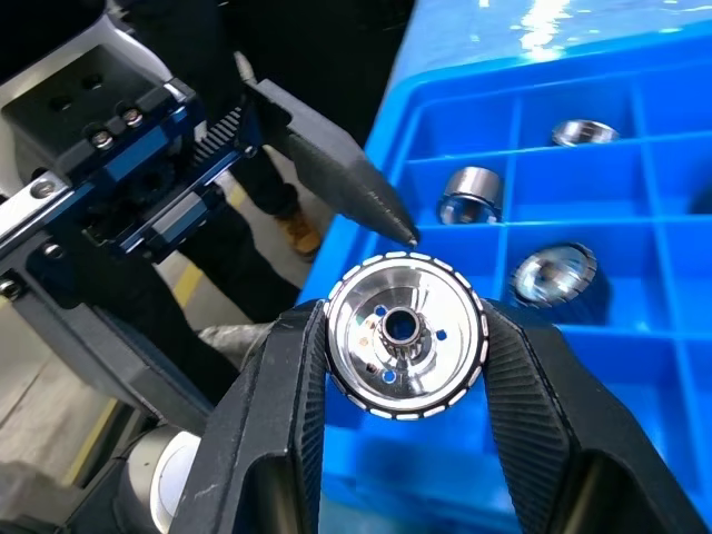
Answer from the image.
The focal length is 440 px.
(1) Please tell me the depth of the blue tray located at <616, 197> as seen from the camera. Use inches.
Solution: 7.9 inches
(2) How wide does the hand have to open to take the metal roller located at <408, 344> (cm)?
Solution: 3.3 centimetres
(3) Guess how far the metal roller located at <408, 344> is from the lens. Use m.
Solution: 0.091 metres
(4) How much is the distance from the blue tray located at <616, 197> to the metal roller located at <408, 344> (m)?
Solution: 0.164 metres
